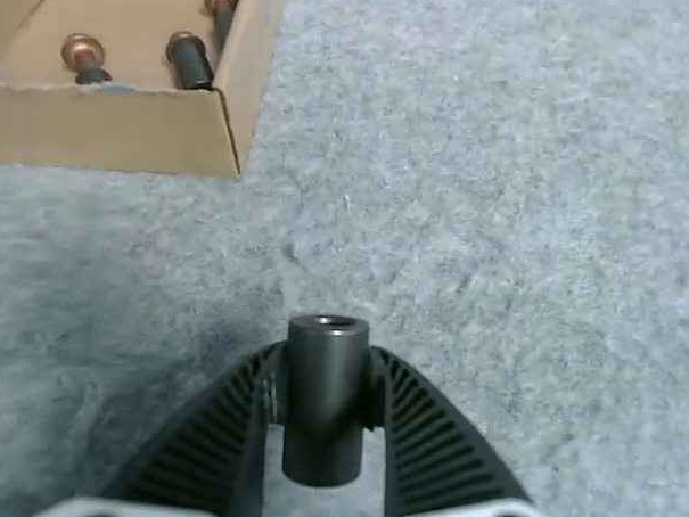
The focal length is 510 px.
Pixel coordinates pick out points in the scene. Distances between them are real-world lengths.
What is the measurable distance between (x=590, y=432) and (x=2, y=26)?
13.54 inches

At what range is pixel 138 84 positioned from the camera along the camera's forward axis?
0.273 meters

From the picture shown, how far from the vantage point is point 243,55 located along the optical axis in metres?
0.227

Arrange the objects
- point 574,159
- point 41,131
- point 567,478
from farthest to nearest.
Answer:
point 574,159 → point 41,131 → point 567,478

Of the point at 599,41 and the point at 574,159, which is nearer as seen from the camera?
the point at 574,159

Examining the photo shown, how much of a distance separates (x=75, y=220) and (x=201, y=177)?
56 millimetres

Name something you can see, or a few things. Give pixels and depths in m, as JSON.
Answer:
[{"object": "dark sleeve", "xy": [324, 402], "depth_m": 0.116}]

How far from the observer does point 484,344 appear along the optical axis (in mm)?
195

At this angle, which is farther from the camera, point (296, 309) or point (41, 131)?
point (41, 131)

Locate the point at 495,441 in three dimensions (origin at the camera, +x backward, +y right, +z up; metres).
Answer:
(-0.175, 0.052, -0.062)

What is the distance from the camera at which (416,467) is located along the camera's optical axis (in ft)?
0.287

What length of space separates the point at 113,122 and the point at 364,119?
0.117 meters

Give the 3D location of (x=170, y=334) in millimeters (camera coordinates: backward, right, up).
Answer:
(-196, -66, -29)

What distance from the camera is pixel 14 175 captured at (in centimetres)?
24.1

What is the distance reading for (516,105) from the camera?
269 millimetres

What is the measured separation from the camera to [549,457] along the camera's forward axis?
0.564 feet

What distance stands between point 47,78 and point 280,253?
0.171 meters

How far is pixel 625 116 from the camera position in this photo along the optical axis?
0.265 meters
